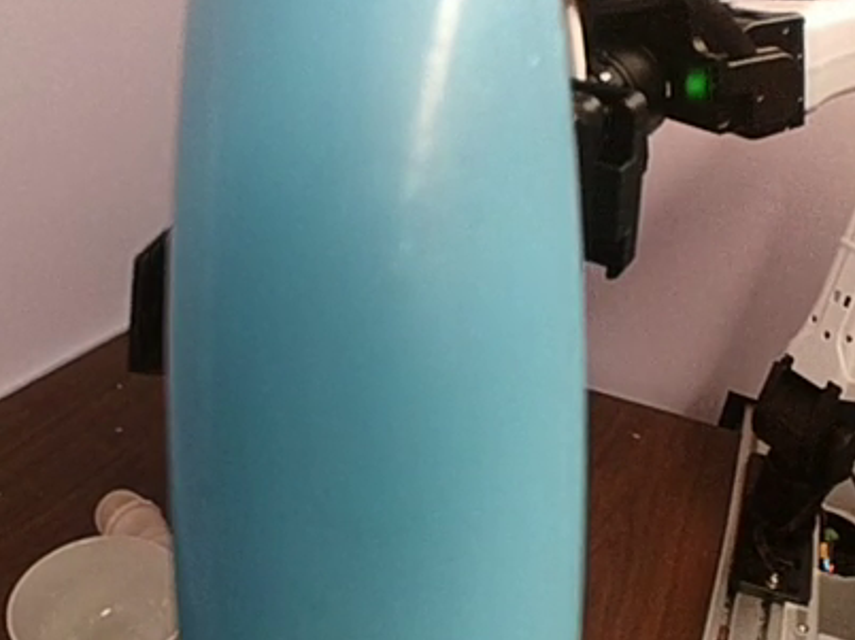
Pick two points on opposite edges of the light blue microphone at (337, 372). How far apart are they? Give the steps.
True size ≈ 3.1 cm
Edge pixels: (171, 372), (583, 372)
Apparent size = 583 − 171 = 412 px
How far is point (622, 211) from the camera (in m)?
0.216
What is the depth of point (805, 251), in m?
0.629
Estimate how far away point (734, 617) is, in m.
0.466
